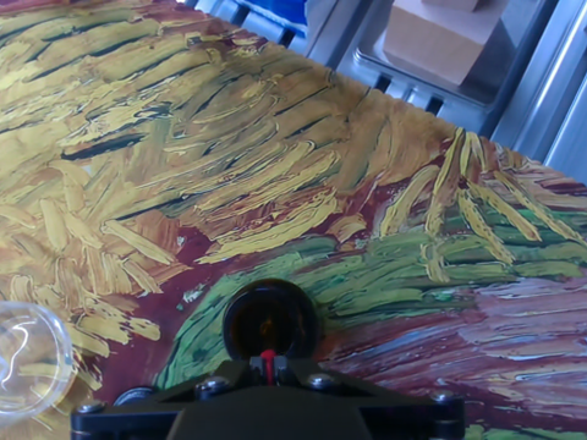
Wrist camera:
Input: The point at (543, 56) is how far from the camera? Use centimetres. Reply in plain English.
Output: I'd estimate 39.6 centimetres.
Input: The point at (25, 28) from the point at (193, 111), distance? Use centimetres. Reply in plain English.
Output: Looks like 15.1 centimetres.
Input: How far does the camera sit from the point at (25, 28)? Use centimetres. Reply in plain English.
Output: It's 42.2 centimetres away.
Input: How much distance separates the camera from the point at (526, 322)? Use centimetres. Reply in plain English.
Output: I'd estimate 36.8 centimetres.
Input: Camera distance of the point at (365, 31)? Use centimetres. Reply in plain English.
Output: It's roughly 40.7 centimetres from the lens.
